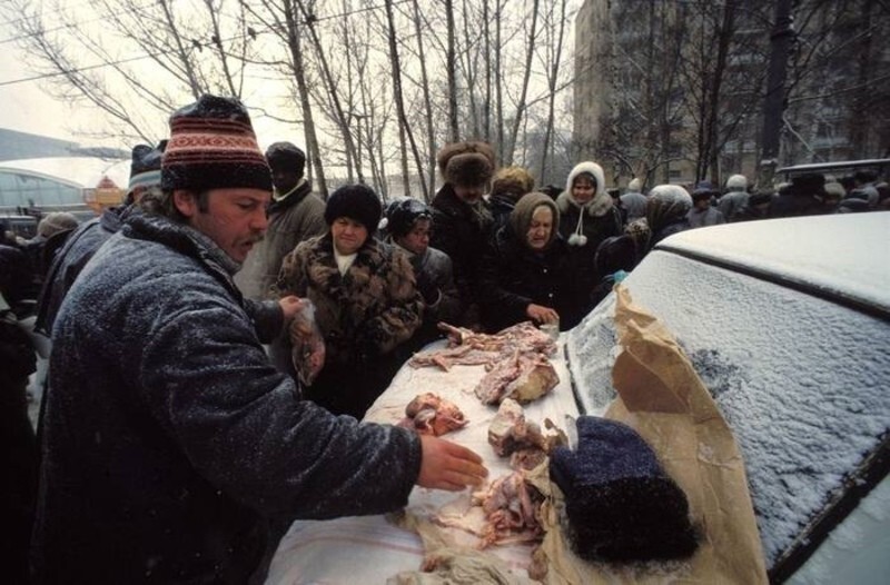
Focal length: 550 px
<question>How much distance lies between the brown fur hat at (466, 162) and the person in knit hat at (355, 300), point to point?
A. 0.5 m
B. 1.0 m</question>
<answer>B.</answer>
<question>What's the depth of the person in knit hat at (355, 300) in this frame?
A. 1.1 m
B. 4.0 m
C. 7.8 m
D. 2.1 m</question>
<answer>D.</answer>
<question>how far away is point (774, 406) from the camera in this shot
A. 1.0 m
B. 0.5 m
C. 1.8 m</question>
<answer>A.</answer>
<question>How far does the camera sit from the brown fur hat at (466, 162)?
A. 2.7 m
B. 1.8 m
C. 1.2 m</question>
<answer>A.</answer>
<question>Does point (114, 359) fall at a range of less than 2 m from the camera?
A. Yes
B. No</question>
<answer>A.</answer>
